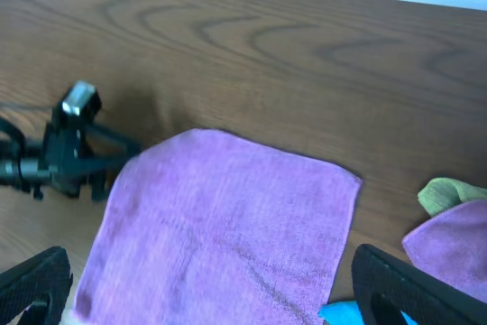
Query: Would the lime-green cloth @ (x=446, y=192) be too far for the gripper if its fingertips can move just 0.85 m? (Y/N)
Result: N
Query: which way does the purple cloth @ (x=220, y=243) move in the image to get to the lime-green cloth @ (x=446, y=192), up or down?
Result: up
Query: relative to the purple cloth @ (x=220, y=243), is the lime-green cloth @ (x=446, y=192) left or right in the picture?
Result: right
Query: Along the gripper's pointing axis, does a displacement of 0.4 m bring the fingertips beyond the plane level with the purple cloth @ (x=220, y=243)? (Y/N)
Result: Y
